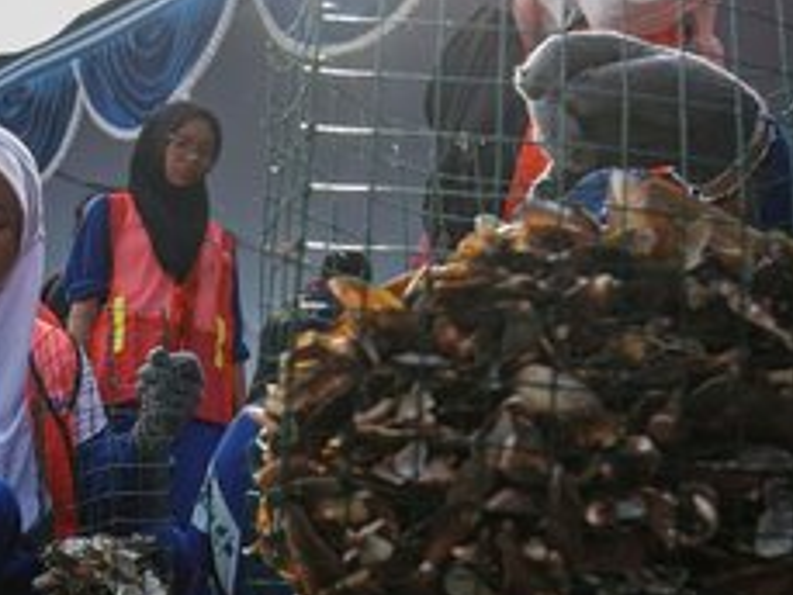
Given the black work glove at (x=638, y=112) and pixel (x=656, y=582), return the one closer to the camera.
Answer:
Pixel (x=656, y=582)
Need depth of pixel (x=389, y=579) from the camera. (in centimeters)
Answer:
About 80.3 centimetres
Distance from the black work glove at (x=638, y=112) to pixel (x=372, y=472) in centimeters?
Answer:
About 31.0 centimetres
